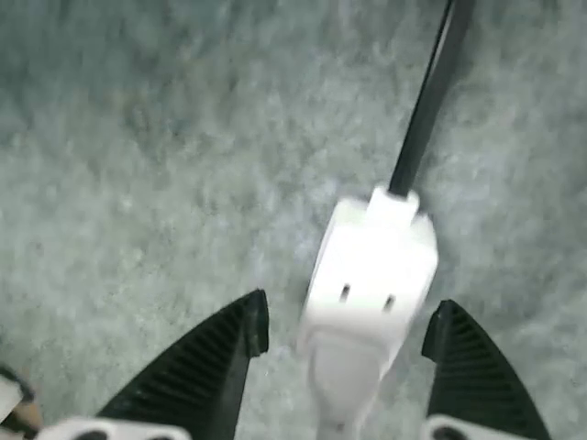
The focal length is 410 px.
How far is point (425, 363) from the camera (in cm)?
15.6
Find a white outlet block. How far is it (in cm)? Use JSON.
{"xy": [371, 266], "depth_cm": 11.1}
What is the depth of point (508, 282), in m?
0.130
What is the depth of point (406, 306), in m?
0.115
